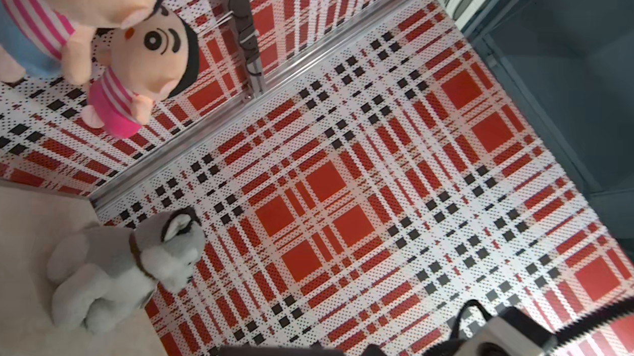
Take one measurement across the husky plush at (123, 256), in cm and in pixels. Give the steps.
Real span ≈ 12.7 cm
Endpoints: (117, 226), (135, 308)
Span in the image = √((135 - 117)² + (308 - 226)²) = 84 px
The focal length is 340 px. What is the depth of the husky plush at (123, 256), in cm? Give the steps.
Depth = focal length · real span / span in the image = 340 · 12.7 / 84 = 51.4 cm
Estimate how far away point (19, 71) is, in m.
0.306
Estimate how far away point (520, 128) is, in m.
0.774
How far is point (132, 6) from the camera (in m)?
0.280
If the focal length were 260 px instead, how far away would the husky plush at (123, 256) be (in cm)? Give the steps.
Depth = focal length · real span / span in the image = 260 · 12.7 / 84 = 39.3 cm
